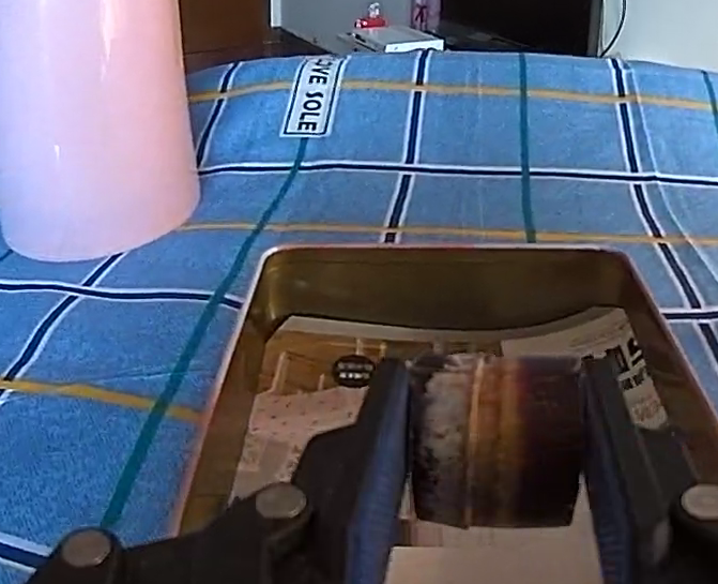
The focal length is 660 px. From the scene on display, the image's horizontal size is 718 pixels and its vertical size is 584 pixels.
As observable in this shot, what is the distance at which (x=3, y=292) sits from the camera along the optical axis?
0.321 m

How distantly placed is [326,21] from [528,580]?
3735 millimetres

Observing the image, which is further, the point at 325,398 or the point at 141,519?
the point at 325,398

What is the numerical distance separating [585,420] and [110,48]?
1.013 ft

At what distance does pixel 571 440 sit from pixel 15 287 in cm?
31.6

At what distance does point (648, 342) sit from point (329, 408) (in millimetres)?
122

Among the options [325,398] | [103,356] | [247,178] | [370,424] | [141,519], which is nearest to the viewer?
[370,424]

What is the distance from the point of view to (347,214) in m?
0.386

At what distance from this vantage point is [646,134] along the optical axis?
430 mm

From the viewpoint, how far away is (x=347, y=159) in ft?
1.446

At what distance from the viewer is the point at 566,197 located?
39.7 cm

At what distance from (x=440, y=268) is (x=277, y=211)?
0.515 ft

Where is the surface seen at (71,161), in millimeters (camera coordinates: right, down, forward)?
(-161, -65, 331)

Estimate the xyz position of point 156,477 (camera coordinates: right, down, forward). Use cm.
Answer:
(-7.3, 6.5, 21.8)

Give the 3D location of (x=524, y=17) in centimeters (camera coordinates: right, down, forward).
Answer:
(46.6, -79.7, 174.2)

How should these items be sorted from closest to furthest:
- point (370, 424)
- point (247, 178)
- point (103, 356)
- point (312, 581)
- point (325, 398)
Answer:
point (312, 581), point (370, 424), point (325, 398), point (103, 356), point (247, 178)

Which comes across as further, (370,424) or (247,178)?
(247,178)

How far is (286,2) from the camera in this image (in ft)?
13.445

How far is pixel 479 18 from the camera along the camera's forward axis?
194.4 cm

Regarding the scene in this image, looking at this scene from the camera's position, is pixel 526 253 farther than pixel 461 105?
No

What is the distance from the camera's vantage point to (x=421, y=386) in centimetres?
11.4

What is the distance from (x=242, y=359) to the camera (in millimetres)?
226

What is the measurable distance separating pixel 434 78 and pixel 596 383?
40.4cm
